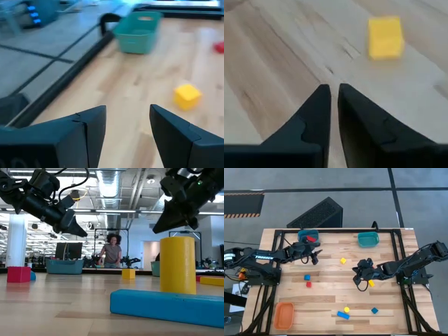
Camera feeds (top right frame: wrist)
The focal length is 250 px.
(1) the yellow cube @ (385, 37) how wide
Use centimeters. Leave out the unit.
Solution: 3.2
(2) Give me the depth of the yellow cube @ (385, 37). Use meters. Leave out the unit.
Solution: 0.230
